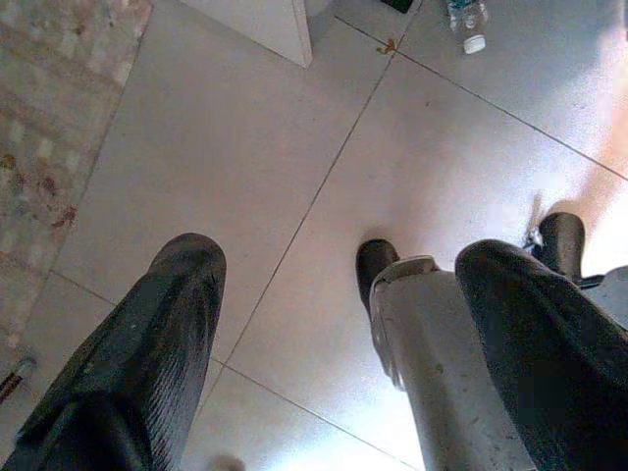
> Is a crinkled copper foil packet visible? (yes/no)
no
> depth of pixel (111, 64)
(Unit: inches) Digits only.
25.1
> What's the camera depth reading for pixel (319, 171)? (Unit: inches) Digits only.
24.6
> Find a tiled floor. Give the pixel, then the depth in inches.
(293, 147), 24.6 inches
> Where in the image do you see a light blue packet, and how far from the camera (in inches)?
can't see any light blue packet
